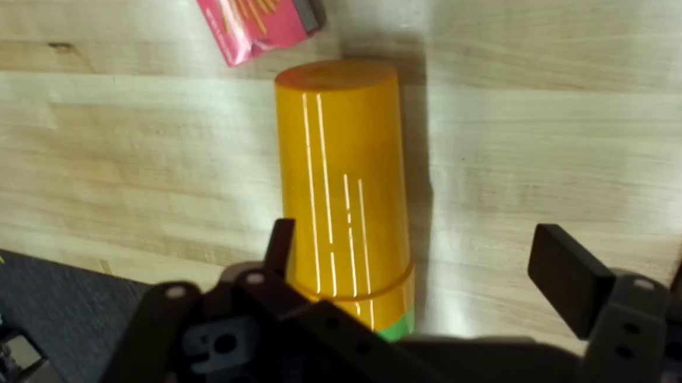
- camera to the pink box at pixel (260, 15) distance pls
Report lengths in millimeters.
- 242 millimeters
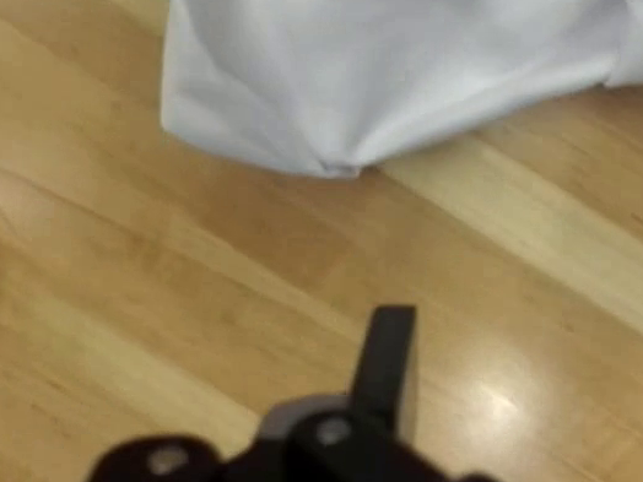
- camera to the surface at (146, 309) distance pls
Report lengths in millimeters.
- 345 millimeters
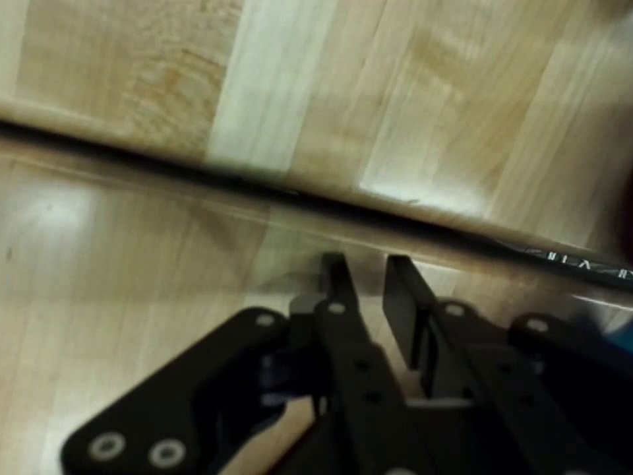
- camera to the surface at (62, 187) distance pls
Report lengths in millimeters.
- 134 millimeters
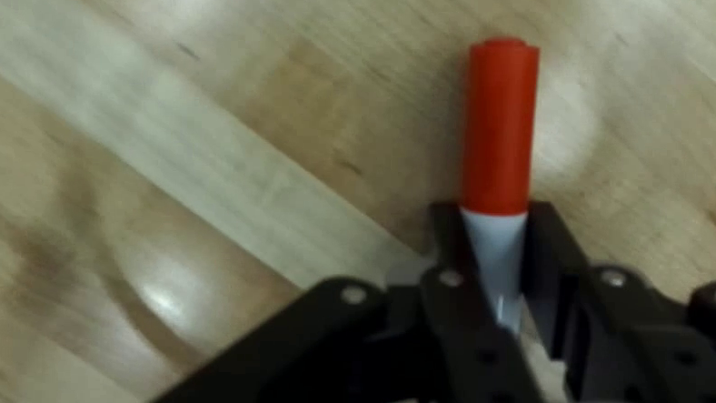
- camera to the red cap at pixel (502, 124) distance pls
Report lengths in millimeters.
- 151 millimeters
